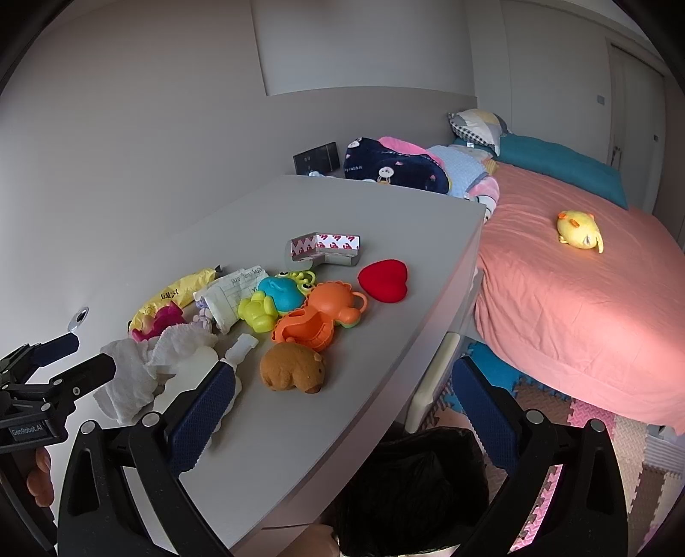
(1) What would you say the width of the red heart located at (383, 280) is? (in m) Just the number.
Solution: 0.046
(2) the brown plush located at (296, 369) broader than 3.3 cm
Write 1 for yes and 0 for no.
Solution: 1
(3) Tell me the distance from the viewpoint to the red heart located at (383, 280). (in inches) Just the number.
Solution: 9.3
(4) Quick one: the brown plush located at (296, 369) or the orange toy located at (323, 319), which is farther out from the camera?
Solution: orange toy
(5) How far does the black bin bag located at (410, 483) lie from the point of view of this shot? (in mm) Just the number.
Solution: 626
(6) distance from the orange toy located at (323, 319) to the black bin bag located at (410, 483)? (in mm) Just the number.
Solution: 743
